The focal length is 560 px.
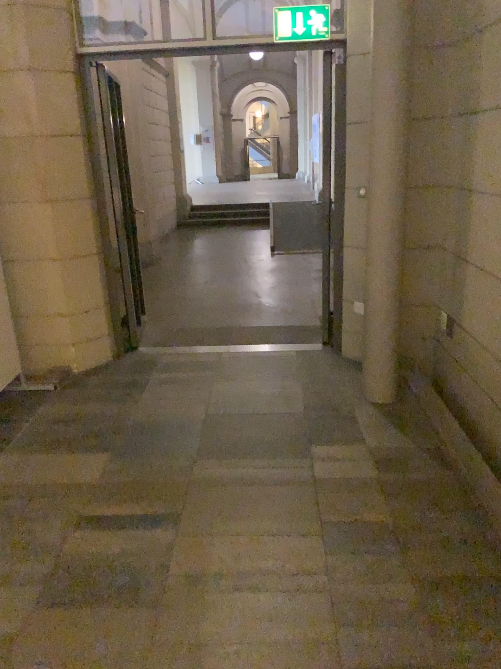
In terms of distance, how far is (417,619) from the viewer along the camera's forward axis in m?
1.83

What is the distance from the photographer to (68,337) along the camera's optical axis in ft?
13.1

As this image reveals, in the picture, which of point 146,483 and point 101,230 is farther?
point 101,230

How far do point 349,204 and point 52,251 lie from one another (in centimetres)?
209

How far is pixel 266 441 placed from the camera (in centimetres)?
301

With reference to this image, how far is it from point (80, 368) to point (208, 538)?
7.09 ft

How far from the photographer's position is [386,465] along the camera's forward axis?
2742 millimetres

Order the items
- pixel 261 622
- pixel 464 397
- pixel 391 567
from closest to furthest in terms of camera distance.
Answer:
pixel 261 622 < pixel 391 567 < pixel 464 397

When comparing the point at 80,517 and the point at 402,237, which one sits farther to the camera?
the point at 402,237

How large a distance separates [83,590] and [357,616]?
976mm

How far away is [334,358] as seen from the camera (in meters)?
4.12

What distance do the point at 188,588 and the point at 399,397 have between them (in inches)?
75.1

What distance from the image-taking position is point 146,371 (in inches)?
159

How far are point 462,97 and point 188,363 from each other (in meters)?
2.49

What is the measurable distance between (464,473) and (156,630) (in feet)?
5.03

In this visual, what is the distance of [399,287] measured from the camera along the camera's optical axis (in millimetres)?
3877

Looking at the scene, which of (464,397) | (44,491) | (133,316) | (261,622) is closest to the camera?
(261,622)

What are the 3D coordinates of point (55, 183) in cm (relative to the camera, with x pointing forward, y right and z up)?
(372, -130, 97)

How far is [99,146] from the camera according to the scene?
3.94 m

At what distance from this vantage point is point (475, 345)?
314cm

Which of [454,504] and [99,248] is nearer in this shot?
[454,504]

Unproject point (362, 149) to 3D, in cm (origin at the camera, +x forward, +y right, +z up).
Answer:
(358, 73, 115)

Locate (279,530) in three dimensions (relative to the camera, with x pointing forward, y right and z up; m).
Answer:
(2.30, 0.12, -0.84)
